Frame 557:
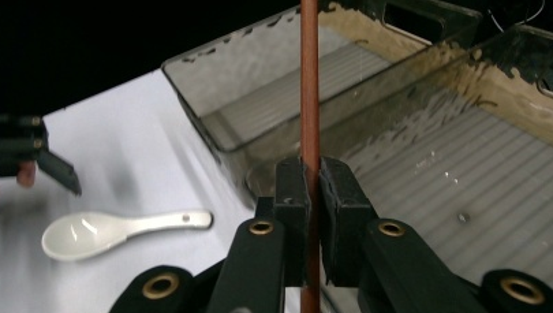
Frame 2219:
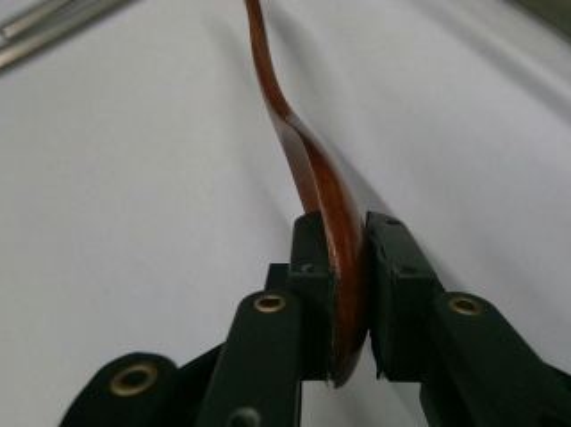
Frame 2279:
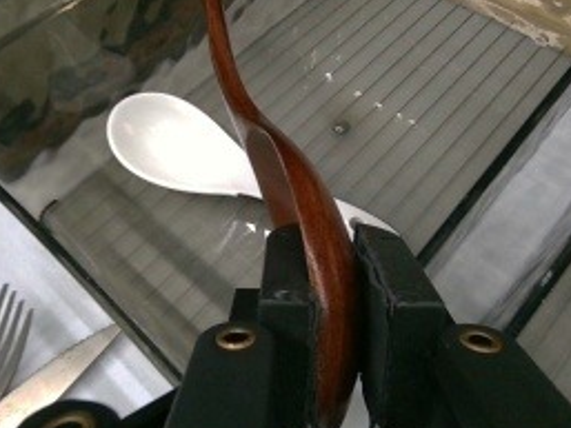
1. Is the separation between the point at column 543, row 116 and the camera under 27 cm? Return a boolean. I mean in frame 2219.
true
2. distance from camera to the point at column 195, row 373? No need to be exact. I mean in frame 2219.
around 6 cm
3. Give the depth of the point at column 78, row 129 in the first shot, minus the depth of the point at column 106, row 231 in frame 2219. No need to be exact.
21 cm
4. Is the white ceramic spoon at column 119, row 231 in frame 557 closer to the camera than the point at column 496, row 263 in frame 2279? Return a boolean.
false
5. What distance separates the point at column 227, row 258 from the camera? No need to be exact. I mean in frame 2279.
around 20 cm
